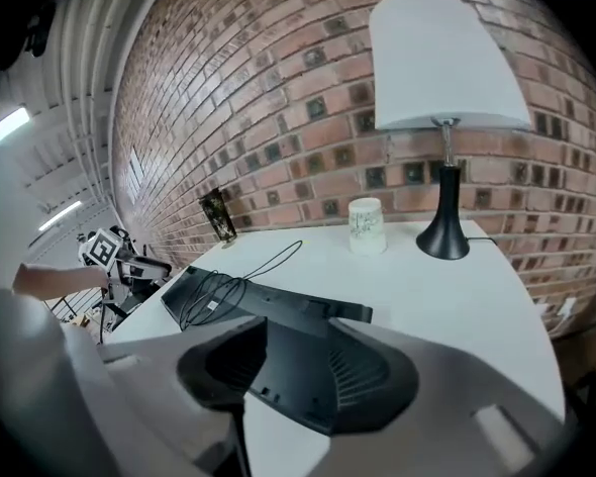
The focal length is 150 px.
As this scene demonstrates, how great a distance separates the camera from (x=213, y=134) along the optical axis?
0.423 metres

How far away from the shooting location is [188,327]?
190 millimetres

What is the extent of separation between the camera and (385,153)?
0.273 metres

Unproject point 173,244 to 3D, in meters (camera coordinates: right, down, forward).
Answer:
(-1.153, 0.047, 1.178)

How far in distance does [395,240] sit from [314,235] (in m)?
0.189

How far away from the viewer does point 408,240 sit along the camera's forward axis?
0.258 metres

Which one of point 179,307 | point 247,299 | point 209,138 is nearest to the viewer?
point 247,299

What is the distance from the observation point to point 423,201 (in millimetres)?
280

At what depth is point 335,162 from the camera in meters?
0.328

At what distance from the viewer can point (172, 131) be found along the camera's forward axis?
0.492 m

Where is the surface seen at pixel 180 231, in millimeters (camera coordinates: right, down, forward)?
(-849, -51, 941)

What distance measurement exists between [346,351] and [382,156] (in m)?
0.348

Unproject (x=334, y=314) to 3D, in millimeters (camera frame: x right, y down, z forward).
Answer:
(40, 81, 151)

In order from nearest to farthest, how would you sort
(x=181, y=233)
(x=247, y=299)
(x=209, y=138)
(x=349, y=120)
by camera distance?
(x=247, y=299) < (x=349, y=120) < (x=209, y=138) < (x=181, y=233)

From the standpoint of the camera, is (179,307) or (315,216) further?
(315,216)

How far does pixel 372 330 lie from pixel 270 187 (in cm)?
43.7

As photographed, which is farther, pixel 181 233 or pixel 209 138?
pixel 181 233

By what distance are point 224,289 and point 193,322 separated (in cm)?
7.6

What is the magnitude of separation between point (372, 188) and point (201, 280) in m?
0.432

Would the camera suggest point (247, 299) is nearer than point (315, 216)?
Yes

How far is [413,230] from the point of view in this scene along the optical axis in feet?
0.909

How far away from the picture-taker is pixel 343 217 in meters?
0.390

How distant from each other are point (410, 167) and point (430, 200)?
8.7 centimetres
